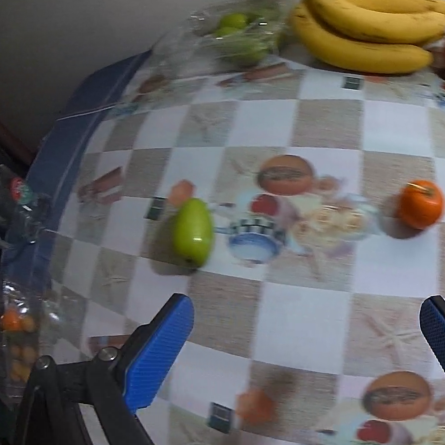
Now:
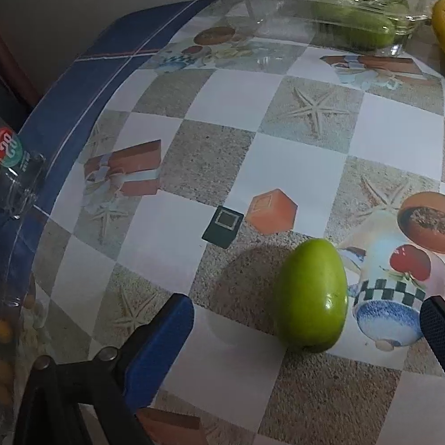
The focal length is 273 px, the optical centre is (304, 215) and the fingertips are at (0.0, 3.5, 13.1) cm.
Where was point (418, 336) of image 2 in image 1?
[273, 255]
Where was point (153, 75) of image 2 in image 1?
[113, 123]
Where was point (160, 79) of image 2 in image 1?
[117, 125]
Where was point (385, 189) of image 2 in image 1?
[248, 162]
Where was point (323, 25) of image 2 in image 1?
[219, 58]
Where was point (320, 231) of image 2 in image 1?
[207, 198]
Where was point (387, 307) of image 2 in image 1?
[249, 237]
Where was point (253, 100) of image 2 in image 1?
[171, 127]
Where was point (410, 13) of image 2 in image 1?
[270, 29]
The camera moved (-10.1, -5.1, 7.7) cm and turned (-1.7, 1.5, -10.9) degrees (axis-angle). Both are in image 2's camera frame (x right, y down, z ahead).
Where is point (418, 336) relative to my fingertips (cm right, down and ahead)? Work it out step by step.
Match in image 1: (273, 255)
Lens distortion: too large to triangulate
Estimated depth ~ 13.6 cm
Right of the camera ~ 6.5 cm
Down from the camera ~ 6.9 cm
From the fingertips = (right, down, depth) - fingertips = (6.5, 6.9, 13.6) - (0.0, 3.5, 13.1) = (6.5, 3.4, 0.5) cm
Between the fingers? no
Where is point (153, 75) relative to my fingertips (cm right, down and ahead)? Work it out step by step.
Match in image 1: (113, 123)
Lens distortion: too large to triangulate
Estimated depth ~ 22.4 cm
Right of the camera ~ -15.6 cm
Down from the camera ~ -14.5 cm
From the fingertips = (right, down, depth) - fingertips = (-15.6, -14.5, 22.4) - (0.0, 3.5, 13.1) = (-15.6, -18.0, 9.3) cm
Between the fingers? no
